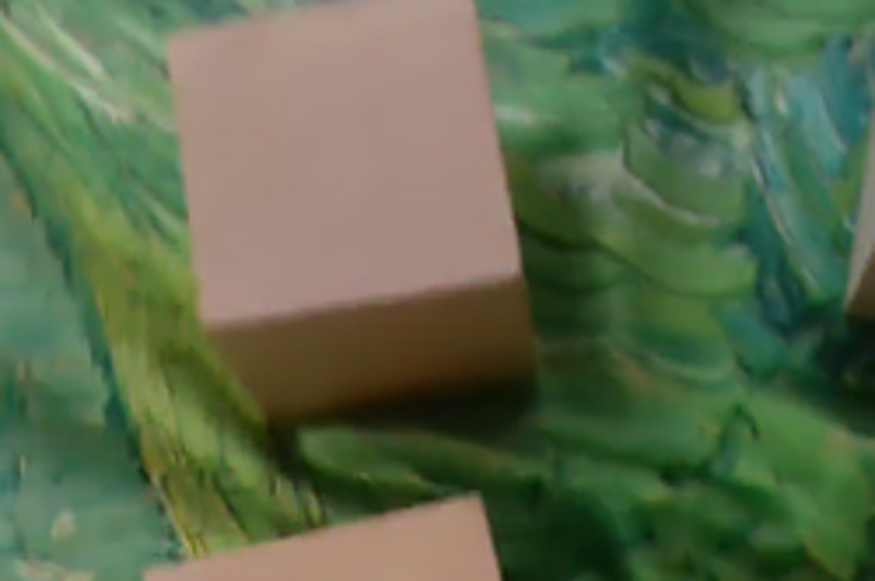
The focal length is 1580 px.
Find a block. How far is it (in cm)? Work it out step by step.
Pixel: (337, 113)
Endpoints: (311, 8), (380, 401)
Apparent size = sqrt((380 - 311)**2 + (401 - 8)**2) = 399 px
Actual size ~ 7.8 cm
Depth = focal length * actual size / apparent size = 1580 * 7.8 / 399 = 30.9 cm
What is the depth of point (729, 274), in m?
0.328
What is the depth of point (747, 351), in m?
0.323
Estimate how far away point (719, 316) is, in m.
0.326
